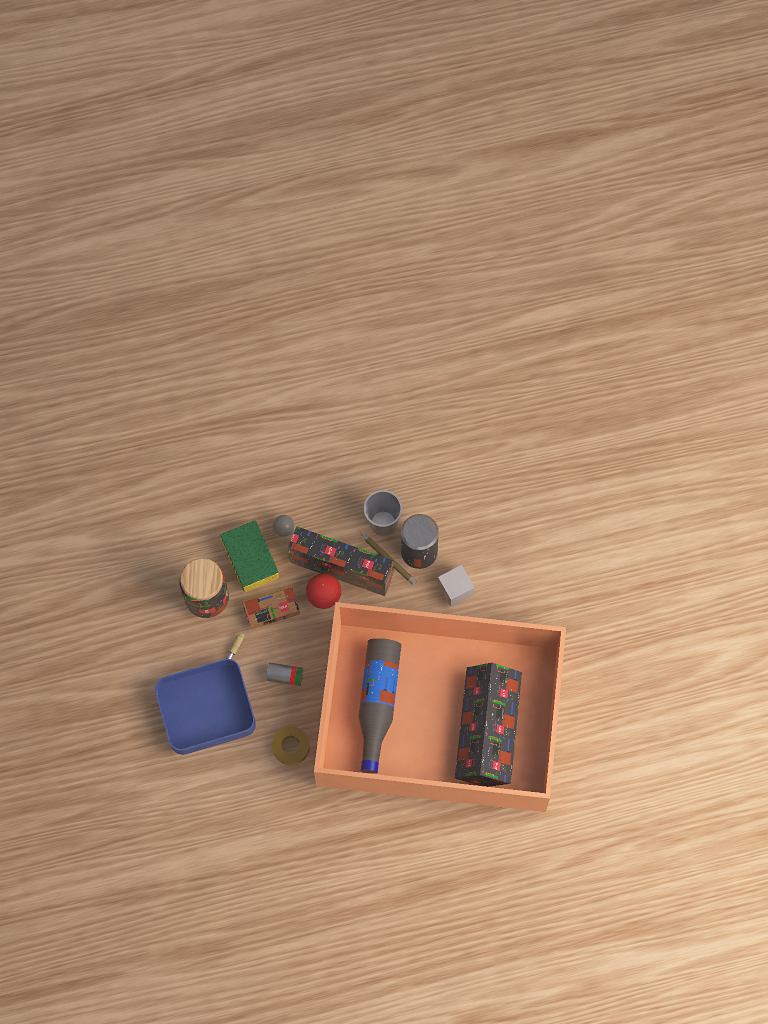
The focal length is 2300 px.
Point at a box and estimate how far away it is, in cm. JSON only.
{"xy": [340, 561], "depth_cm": 403.5}
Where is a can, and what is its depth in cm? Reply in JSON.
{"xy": [419, 541], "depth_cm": 401.3}
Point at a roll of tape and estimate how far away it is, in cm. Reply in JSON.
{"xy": [287, 735], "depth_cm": 401.2}
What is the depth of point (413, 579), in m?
4.11
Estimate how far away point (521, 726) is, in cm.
403.0
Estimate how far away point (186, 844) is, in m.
3.97
